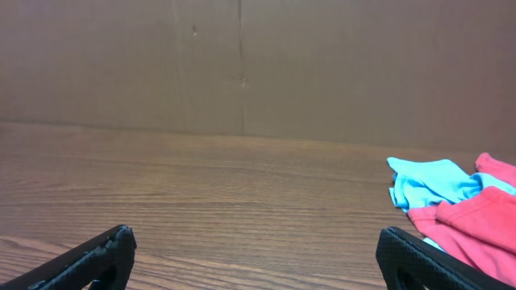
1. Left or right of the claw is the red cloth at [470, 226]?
right
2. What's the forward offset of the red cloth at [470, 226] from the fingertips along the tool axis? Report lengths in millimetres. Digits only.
177
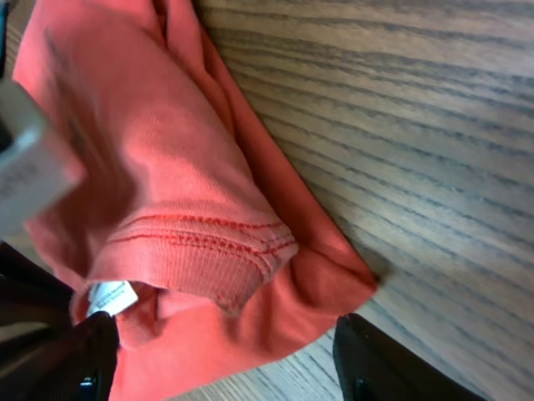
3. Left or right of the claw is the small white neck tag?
left
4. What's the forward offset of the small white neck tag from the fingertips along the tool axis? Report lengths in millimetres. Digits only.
45
